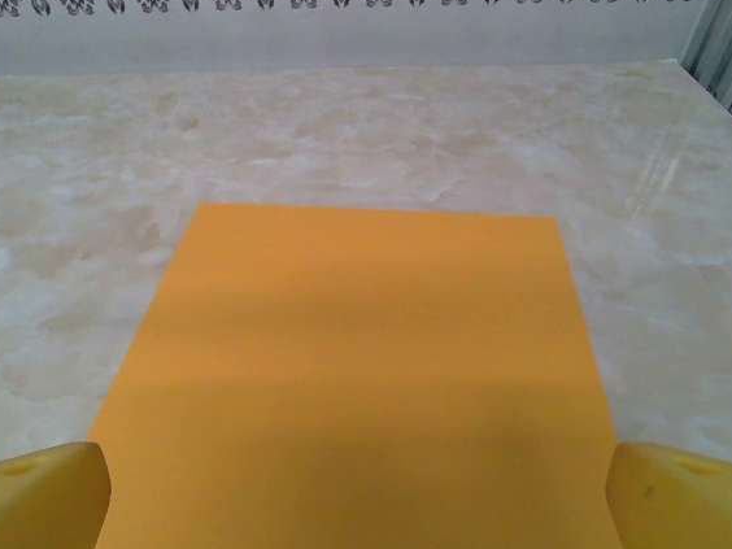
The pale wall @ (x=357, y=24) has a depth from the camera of 41.5 cm.
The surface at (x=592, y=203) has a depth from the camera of 28.4 cm.
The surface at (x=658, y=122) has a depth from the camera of 34.5 cm.
